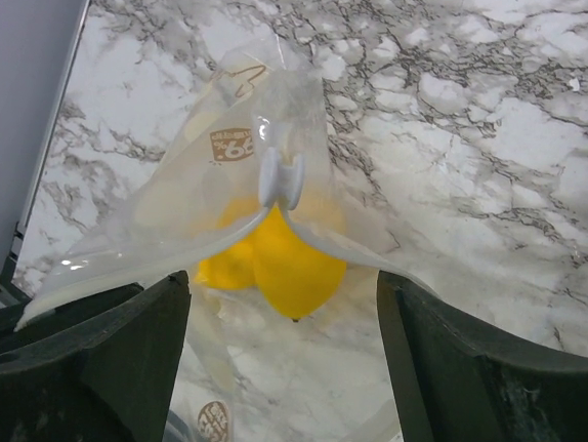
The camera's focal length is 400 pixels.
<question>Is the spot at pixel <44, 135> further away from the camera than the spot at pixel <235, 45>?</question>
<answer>yes</answer>
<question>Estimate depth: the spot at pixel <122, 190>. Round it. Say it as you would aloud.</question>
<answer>forty-two centimetres</answer>
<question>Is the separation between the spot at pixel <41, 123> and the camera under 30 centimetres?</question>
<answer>no</answer>
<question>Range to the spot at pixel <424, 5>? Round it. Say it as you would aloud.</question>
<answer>thirty centimetres</answer>
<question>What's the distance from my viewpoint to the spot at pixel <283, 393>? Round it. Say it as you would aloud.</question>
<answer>thirty-five centimetres</answer>
